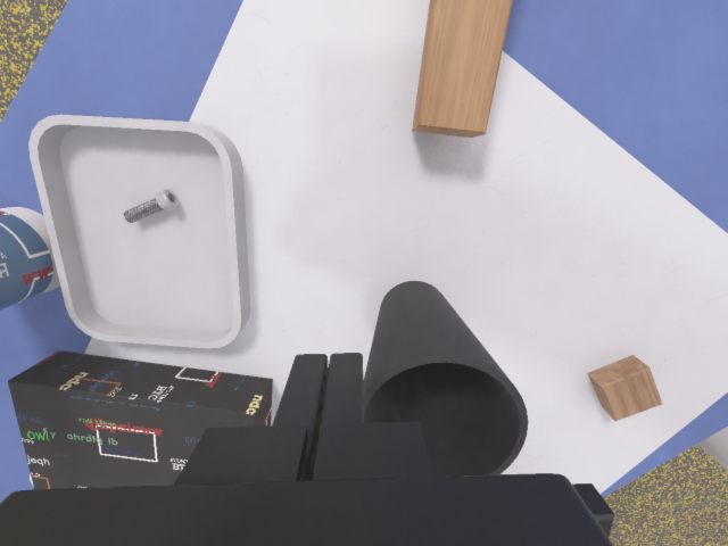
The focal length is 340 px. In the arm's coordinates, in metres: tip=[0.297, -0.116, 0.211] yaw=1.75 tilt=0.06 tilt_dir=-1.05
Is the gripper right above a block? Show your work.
Block: pixel (460, 66)
Spot straight below the gripper: (357, 257)
Offset right in the picture ≈ 0.054 m
Offset up in the picture ≈ 0.104 m
Picture right, in the arm's axes = (cos(yaw), sin(yaw)) = (cos(1.75), sin(1.75)) = (-0.178, 0.984)
Picture up, in the arm's axes = (-sin(yaw), cos(yaw)) = (-0.984, -0.178)
Move = offset right × picture right + offset up × picture up = 0.054 × (-0.178, 0.984) + 0.104 × (-0.984, -0.178) = (-0.112, 0.035) m
New position = tip + move = (0.297, -0.116) + (-0.112, 0.035) = (0.185, -0.081) m
Distance to move = √((-0.112)² + 0.035²) = 0.117 m
Lined up (within 0.02 m)? 0.117 ≥ 0.02, so no
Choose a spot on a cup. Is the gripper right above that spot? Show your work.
Cup: pixel (441, 393)
Spot straight below the gripper: (357, 257)
Offset right in the picture ≈ 0.050 m
Offset up in the picture ≈ -0.063 m
Picture right, in the arm's axes = (cos(yaw), sin(yaw)) = (cos(1.75), sin(1.75)) = (-0.178, 0.984)
Picture up, in the arm's axes = (-sin(yaw), cos(yaw)) = (-0.984, -0.178)
Move = offset right × picture right + offset up × picture up = 0.050 × (-0.178, 0.984) + (-0.063) × (-0.984, -0.178) = (0.053, 0.060) m
New position = tip + move = (0.297, -0.116) + (0.053, 0.060) = (0.350, -0.056) m
Distance to move = √(0.053² + 0.060²) = 0.080 m
Lined up (within 0.02 m)? 0.080 ≥ 0.02, so no
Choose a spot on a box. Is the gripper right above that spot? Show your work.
Box: pixel (125, 418)
Spot straight below the gripper: (357, 257)
Offset right in the picture ≈ -0.156 m
Offset up in the picture ≈ -0.099 m
Picture right, in the arm's axes = (cos(yaw), sin(yaw)) = (cos(1.75), sin(1.75)) = (-0.178, 0.984)
Picture up, in the arm's axes = (-sin(yaw), cos(yaw)) = (-0.984, -0.178)
Move = offset right × picture right + offset up × picture up = -0.156 × (-0.178, 0.984) + (-0.099) × (-0.984, -0.178) = (0.125, -0.136) m
New position = tip + move = (0.297, -0.116) + (0.125, -0.136) = (0.422, -0.252) m
Distance to move = √(0.125² + (-0.136)²) = 0.185 m
Lined up (within 0.02 m)? 0.185 ≥ 0.02, so no
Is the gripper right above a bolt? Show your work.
Bolt: pixel (152, 206)
Spot straight below the gripper: (357, 257)
Offset right in the picture ≈ -0.124 m
Offset up in the picture ≈ 0.038 m
Picture right, in the arm's axes = (cos(yaw), sin(yaw)) = (cos(1.75), sin(1.75)) = (-0.178, 0.984)
Picture up, in the arm's axes = (-sin(yaw), cos(yaw)) = (-0.984, -0.178)
Move = offset right × picture right + offset up × picture up = -0.124 × (-0.178, 0.984) + 0.038 × (-0.984, -0.178) = (-0.015, -0.129) m
New position = tip + move = (0.297, -0.116) + (-0.015, -0.129) = (0.282, -0.245) m
Distance to move = √((-0.015)² + (-0.129)²) = 0.130 m
Lined up (within 0.02 m)? 0.130 ≥ 0.02, so no
